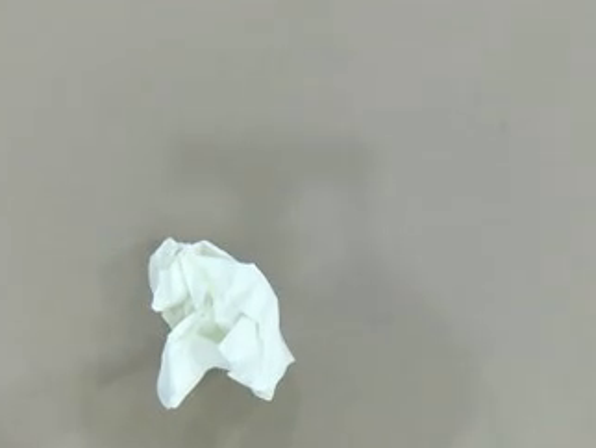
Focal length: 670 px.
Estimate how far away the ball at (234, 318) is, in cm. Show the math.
Actual size ≈ 4.3 cm
Edge pixels: (167, 324), (279, 315)
Size in the image = √((279 - 167)² + (324 - 315)²) = 112 px
Distance = focal length · actual size / size in the image = 670 · 4.3 / 112 = 25.7 cm
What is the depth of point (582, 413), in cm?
27.6
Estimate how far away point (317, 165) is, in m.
0.27
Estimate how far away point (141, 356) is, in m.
0.26
